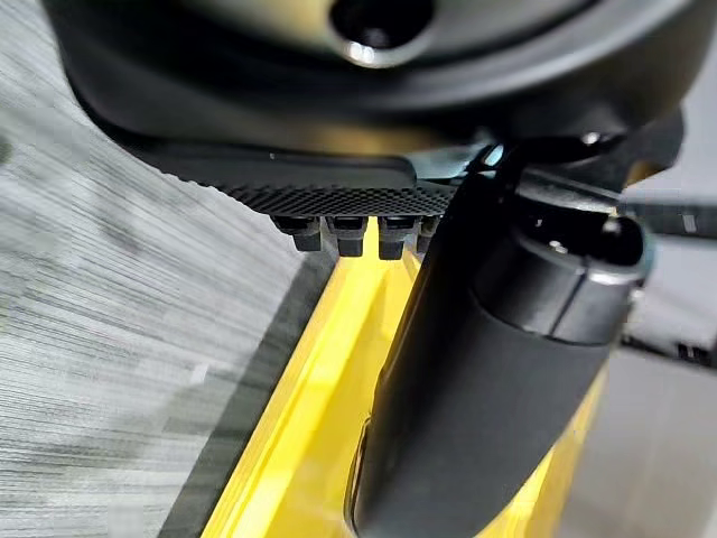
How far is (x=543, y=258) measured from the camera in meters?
0.049

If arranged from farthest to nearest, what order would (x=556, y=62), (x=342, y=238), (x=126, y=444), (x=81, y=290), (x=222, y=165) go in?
(x=126, y=444) → (x=81, y=290) → (x=342, y=238) → (x=222, y=165) → (x=556, y=62)

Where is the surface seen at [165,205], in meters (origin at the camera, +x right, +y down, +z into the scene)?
(-0.368, -0.143, 0.598)

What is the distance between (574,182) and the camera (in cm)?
5.4

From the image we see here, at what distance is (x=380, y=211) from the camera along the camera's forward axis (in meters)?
0.098

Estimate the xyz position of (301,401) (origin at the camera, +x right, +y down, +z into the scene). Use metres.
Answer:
(-0.135, 0.216, 0.634)

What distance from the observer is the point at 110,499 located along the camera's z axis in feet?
2.046

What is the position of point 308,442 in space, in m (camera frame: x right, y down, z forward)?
(-0.127, 0.303, 0.663)

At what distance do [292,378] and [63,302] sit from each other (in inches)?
14.84

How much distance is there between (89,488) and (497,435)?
2.686 ft

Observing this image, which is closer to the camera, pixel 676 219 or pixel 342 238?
pixel 342 238

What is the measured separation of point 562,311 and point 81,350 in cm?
71.9

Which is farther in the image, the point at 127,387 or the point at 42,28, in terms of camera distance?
the point at 127,387

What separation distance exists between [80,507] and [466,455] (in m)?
0.830

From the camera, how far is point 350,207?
0.098 m

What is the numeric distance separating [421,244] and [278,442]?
1.848ft

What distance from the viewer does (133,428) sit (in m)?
0.631

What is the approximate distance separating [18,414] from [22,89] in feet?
1.545

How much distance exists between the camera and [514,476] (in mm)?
69

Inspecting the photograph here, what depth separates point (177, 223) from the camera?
0.617 meters

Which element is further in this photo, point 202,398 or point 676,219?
point 202,398

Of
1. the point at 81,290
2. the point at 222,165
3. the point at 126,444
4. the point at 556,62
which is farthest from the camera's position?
the point at 126,444

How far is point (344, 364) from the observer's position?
708 millimetres
